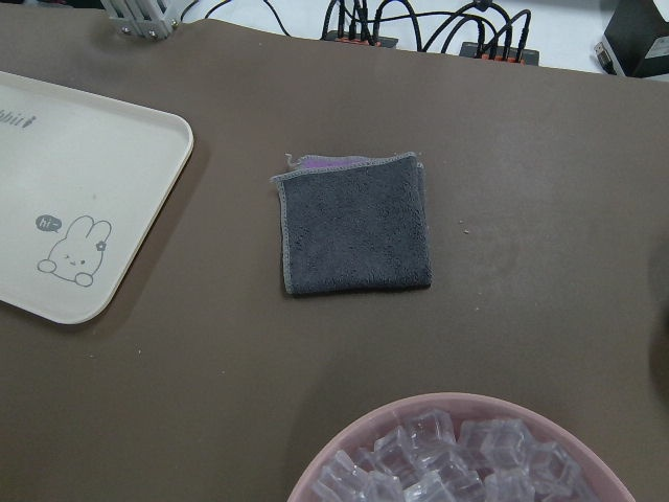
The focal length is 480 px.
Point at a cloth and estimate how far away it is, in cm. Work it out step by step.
Position in the image: (353, 227)
Edge pixels: (282, 227), (424, 217)
Apparent size = sqrt((424 - 282)^2 + (227 - 217)^2) = 142 px
True size: about 12.4 cm
Distance = focal length * true size / apparent size = 480 * 12.4 / 142 = 41.9 cm
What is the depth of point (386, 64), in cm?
49.3
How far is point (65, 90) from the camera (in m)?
0.515
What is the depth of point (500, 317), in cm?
38.3
